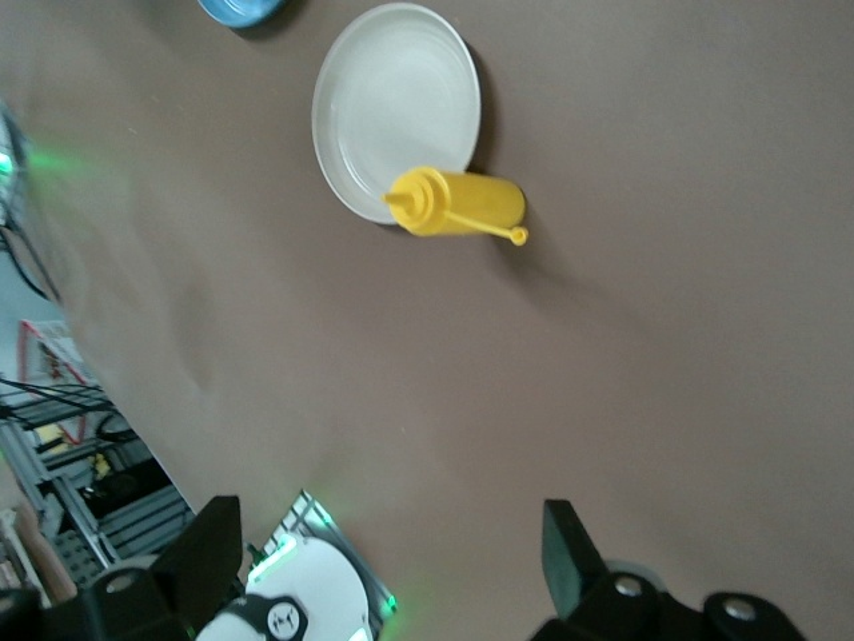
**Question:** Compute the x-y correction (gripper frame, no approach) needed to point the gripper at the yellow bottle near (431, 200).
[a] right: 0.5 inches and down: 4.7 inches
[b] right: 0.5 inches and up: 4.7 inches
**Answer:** b

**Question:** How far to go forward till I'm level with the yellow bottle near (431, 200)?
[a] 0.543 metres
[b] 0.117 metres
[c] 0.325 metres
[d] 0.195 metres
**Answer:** d

